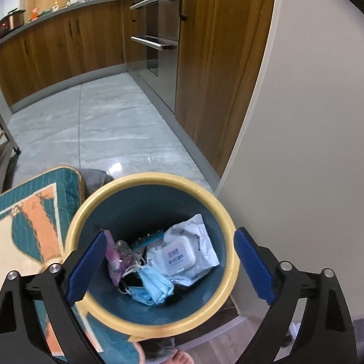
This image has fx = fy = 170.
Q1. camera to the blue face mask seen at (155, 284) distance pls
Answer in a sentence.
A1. The blue face mask seen at (155, 284) appears at a camera distance of 29.8 cm.

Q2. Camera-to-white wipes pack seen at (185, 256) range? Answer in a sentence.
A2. The distance between the lens and the white wipes pack seen at (185, 256) is 30.6 cm.

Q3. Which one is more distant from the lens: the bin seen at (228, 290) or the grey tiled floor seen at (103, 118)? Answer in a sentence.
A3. Between the bin seen at (228, 290) and the grey tiled floor seen at (103, 118), the greater distance from the camera belongs to the grey tiled floor.

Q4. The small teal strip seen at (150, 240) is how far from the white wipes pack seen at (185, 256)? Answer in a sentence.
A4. Measured in 3D, the distance from the white wipes pack seen at (185, 256) to the small teal strip seen at (150, 240) is 11.4 cm.

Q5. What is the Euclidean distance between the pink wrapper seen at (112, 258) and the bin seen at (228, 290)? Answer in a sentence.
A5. Taking depth into account, the pink wrapper seen at (112, 258) and the bin seen at (228, 290) are 23.2 cm apart.

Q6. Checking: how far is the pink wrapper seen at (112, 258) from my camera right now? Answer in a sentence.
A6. Looking through the camera, the pink wrapper seen at (112, 258) is about 30.4 cm away.

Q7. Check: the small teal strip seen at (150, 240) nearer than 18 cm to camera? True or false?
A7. false

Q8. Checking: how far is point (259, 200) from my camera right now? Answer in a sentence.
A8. The camera's distance to point (259, 200) comes out to 22.4 cm.

